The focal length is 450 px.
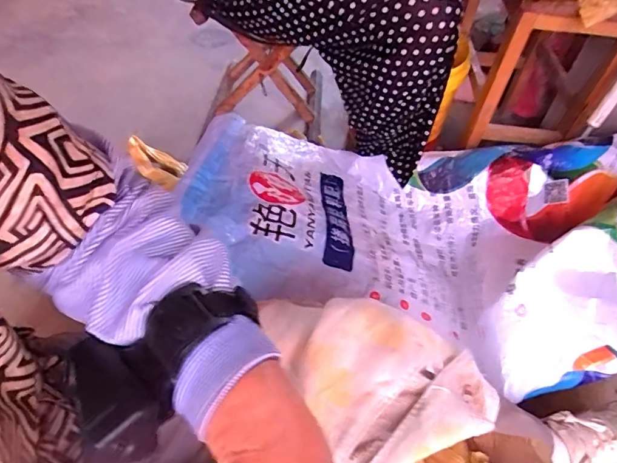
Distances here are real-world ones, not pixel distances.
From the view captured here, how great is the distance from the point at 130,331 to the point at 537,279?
56.7cm

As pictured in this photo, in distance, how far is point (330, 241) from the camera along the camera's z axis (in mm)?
649

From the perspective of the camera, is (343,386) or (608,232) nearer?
(343,386)

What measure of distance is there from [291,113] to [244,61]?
0.684 ft

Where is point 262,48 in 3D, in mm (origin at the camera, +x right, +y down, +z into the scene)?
(-96, -386, 947)

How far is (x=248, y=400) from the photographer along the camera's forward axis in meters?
0.205

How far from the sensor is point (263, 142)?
31.97 inches

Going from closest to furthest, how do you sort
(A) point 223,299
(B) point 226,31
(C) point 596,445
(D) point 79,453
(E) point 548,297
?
(A) point 223,299, (D) point 79,453, (C) point 596,445, (E) point 548,297, (B) point 226,31

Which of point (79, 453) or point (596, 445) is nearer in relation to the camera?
point (79, 453)

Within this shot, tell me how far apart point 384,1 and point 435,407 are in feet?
1.783

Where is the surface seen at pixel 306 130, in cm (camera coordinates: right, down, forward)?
(-0.3, -24.4, 107.9)

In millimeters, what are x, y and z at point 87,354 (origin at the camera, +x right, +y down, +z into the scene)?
(-118, 66, 247)

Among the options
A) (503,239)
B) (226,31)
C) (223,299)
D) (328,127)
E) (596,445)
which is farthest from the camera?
(226,31)

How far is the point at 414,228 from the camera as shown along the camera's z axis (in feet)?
2.706

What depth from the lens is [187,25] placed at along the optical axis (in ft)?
4.454

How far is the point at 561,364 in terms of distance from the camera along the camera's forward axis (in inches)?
24.85

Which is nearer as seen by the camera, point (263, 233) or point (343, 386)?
point (343, 386)

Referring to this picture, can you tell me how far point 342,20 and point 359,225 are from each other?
1.045ft

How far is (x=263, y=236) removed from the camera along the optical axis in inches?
24.03

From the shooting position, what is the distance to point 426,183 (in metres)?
0.834

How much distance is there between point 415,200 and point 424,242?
0.286ft

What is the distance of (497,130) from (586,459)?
2.037 feet

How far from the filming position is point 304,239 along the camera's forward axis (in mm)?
629
